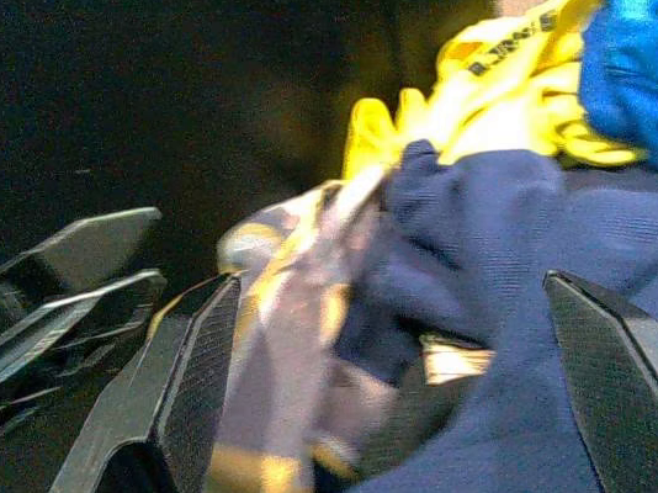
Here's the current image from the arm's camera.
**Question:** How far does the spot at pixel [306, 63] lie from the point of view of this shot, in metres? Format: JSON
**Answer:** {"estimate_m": 0.337}

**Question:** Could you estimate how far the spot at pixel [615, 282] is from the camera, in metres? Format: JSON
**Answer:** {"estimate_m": 0.122}

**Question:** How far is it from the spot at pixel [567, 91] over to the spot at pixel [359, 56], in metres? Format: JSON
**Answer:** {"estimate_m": 0.143}

